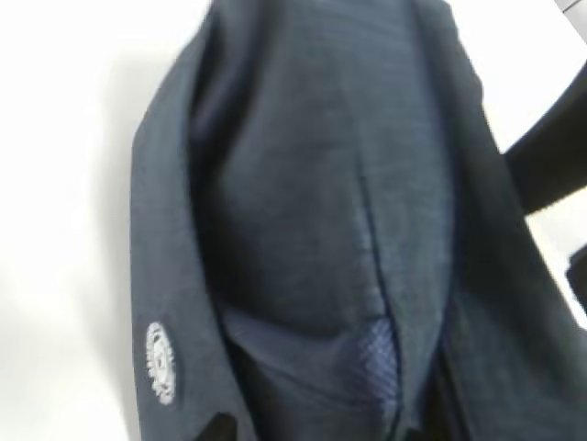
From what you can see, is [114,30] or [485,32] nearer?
[114,30]

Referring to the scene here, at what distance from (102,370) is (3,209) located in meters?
0.11

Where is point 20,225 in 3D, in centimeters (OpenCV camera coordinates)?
(-16.1, 1.2, 26.8)

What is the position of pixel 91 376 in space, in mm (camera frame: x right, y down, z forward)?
(-114, 96, 257)

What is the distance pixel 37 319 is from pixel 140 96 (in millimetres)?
162

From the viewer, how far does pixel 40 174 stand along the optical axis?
28.2 centimetres

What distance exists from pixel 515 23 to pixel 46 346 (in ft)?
1.93

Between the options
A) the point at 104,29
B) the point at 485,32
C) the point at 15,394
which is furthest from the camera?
the point at 485,32

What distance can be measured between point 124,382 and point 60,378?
0.109 feet

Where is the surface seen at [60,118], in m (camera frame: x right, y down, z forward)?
(-0.153, -0.057, 0.298)

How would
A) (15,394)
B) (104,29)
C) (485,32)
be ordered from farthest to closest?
(485,32) → (104,29) → (15,394)

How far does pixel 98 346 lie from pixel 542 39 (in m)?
0.59

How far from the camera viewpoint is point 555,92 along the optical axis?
0.54 m

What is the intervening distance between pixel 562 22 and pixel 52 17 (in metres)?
0.61

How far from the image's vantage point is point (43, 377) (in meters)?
0.25

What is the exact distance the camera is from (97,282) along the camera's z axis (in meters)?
0.27

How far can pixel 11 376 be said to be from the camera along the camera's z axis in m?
0.24

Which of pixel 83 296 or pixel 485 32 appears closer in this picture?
pixel 83 296

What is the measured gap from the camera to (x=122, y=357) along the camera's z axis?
266 millimetres

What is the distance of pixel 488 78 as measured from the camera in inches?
19.47

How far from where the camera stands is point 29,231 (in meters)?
0.27

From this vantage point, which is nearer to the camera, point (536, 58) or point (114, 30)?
point (114, 30)

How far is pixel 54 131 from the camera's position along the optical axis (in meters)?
0.29
